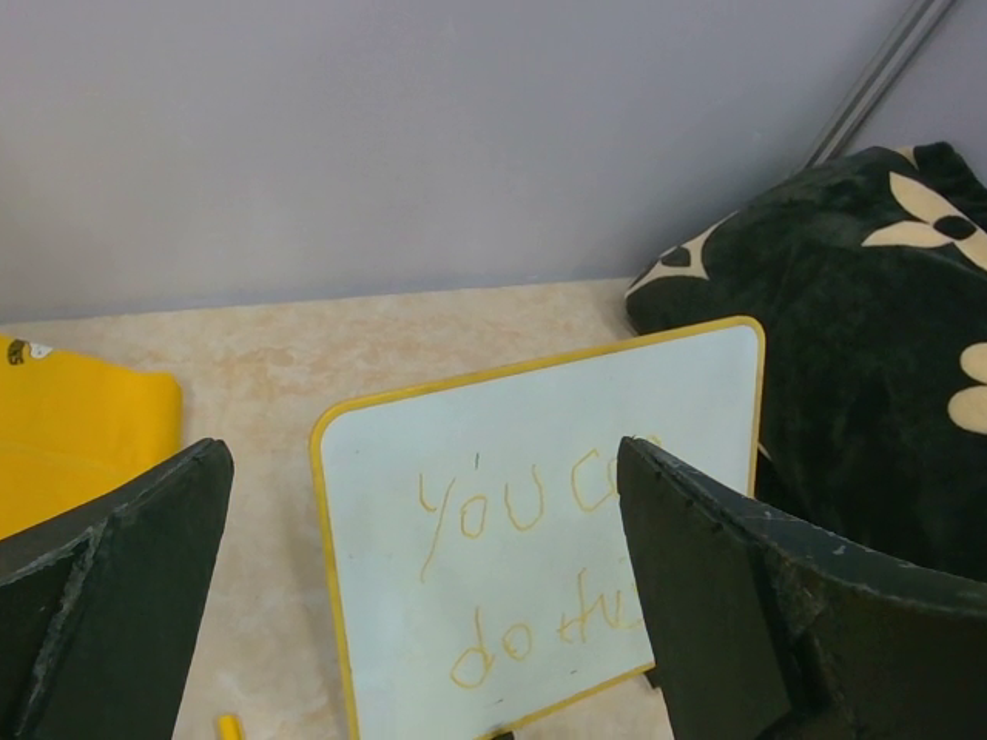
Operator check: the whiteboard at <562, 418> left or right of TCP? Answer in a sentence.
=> For alignment with the whiteboard at <562, 418>, the direction of travel is right.
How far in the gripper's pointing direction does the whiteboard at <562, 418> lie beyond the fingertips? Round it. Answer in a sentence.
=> The remaining forward travel before the fingers are even with the whiteboard at <562, 418> is 0.18 meters.
